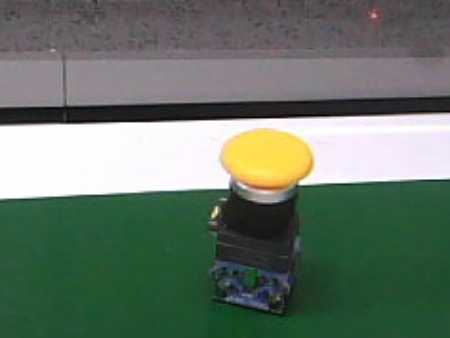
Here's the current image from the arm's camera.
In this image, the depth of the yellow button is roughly 38 cm.
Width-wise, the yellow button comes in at 4 cm.
